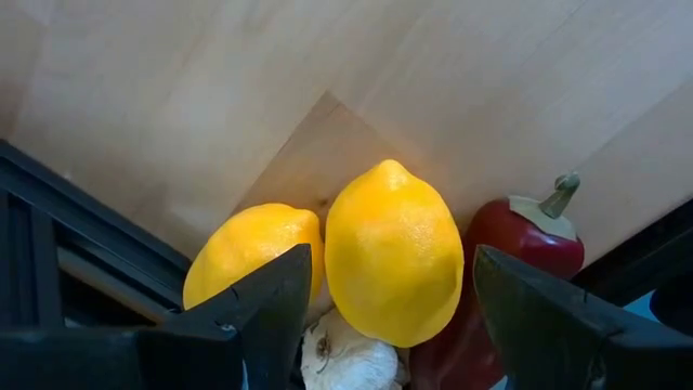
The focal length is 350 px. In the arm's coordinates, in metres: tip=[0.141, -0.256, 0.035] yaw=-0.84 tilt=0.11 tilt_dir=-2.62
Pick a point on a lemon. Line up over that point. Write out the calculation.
Lemon: pixel (394, 251)
Spot straight below the gripper: (380, 245)
Gap right in the picture: about 0.005 m
Gap up in the picture: about -0.002 m
Picture right, in the arm's axes = (cos(yaw), sin(yaw)) = (cos(-0.84), sin(-0.84)) = (0.667, -0.745)
Picture up, in the arm's axes = (-sin(yaw), cos(yaw)) = (0.745, 0.667)
Move = gap right * picture right + gap up * picture up = 0.005 * (0.667, -0.745) + (-0.002) * (0.745, 0.667) = (0.002, -0.005) m
Target = tip + move = (0.141, -0.256) + (0.002, -0.005) = (0.143, -0.261) m
Length of the move = sqrt(0.002^2 + (-0.005)^2) = 0.005 m
Lined up to begin with (within 0.02 m)? 0.005 < 0.02, so yes
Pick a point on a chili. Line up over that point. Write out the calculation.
Chili: pixel (522, 241)
Spot straight below the gripper: (380, 245)
Gap right in the picture: about 0.051 m
Gap up in the picture: about -0.003 m
Picture right, in the arm's axes = (cos(yaw), sin(yaw)) = (cos(-0.84), sin(-0.84)) = (0.667, -0.745)
Picture up, in the arm's axes = (-sin(yaw), cos(yaw)) = (0.745, 0.667)
Move = gap right * picture right + gap up * picture up = 0.051 * (0.667, -0.745) + (-0.003) * (0.745, 0.667) = (0.032, -0.040) m
Target = tip + move = (0.141, -0.256) + (0.032, -0.040) = (0.173, -0.296) m
Length of the move = sqrt(0.032^2 + (-0.040)^2) = 0.051 m
Lined up to begin with (within 0.02 m)? 0.051 >= 0.02, so no
